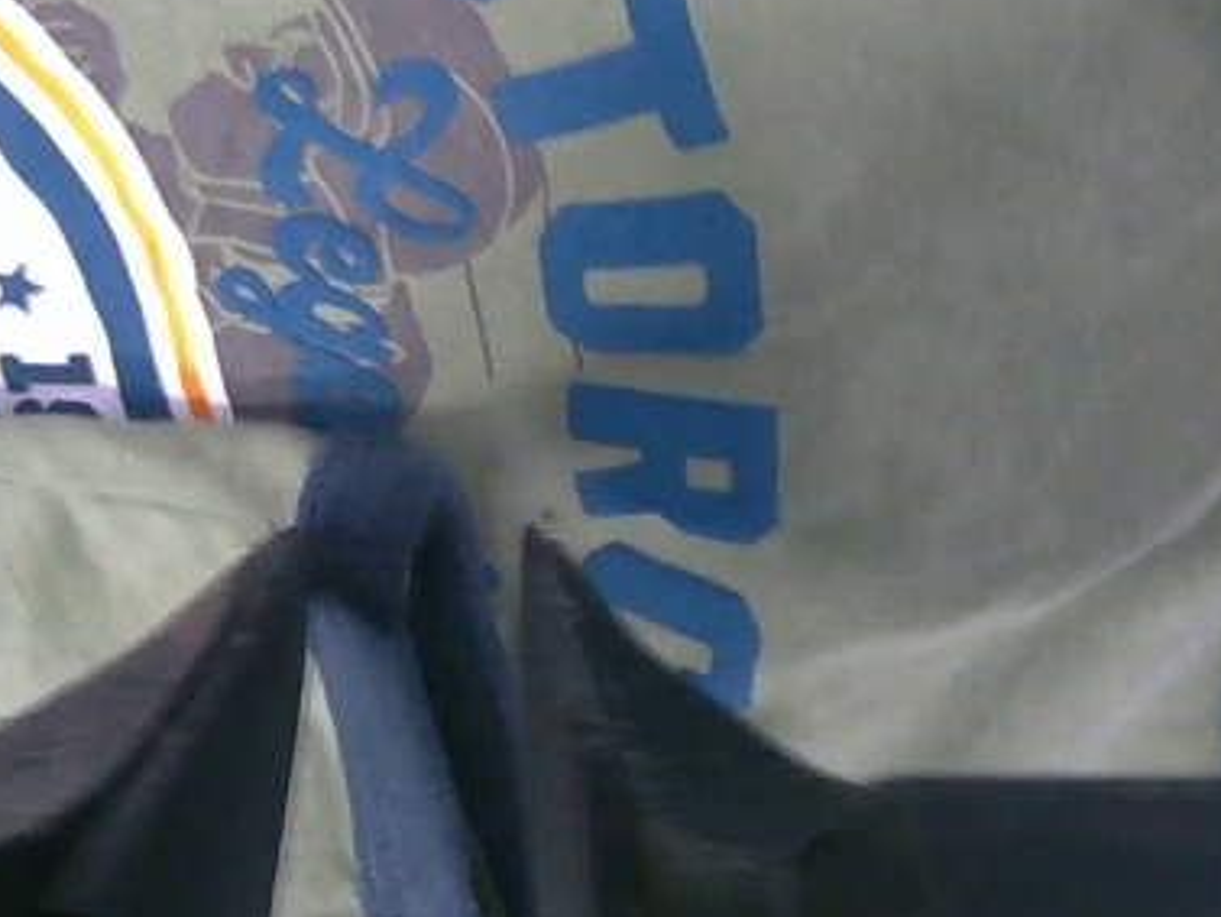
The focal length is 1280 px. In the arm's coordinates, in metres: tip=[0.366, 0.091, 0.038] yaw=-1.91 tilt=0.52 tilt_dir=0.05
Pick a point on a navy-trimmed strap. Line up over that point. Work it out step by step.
Navy-trimmed strap: pixel (409, 656)
Where the gripper would land: (417, 547)
Error right in the image: about -0.001 m
Error up in the image: about -0.016 m
Image right, in the arm's axes = (cos(yaw), sin(yaw)) = (cos(-1.91), sin(-1.91)) = (-0.333, -0.943)
Image up, in the arm's axes = (-sin(yaw), cos(yaw)) = (0.943, -0.333)
Move = error right * image right + error up * image up = -0.001 * (-0.333, -0.943) + (-0.016) * (0.943, -0.333) = (-0.015, 0.006) m
New position = tip + move = (0.366, 0.091) + (-0.015, 0.006) = (0.351, 0.097) m
Distance to move = sqrt((-0.015)^2 + 0.006^2) = 0.016 m
Lined up to begin with (within 0.02 m)? 0.016 < 0.02, so yes
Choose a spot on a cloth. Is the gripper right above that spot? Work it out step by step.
Cloth: pixel (850, 105)
Where the gripper would land: (417, 547)
Error right in the image: about 0.046 m
Error up in the image: about 0.051 m
Image right, in the arm's axes = (cos(yaw), sin(yaw)) = (cos(-1.91), sin(-1.91)) = (-0.333, -0.943)
Image up, in the arm's axes = (-sin(yaw), cos(yaw)) = (0.943, -0.333)
Move = error right * image right + error up * image up = 0.046 * (-0.333, -0.943) + 0.051 * (0.943, -0.333) = (0.033, -0.060) m
New position = tip + move = (0.366, 0.091) + (0.033, -0.060) = (0.399, 0.031) m
Distance to move = sqrt(0.033^2 + (-0.060)^2) = 0.068 m
Lined up (within 0.02 m)? 0.068 >= 0.02, so no
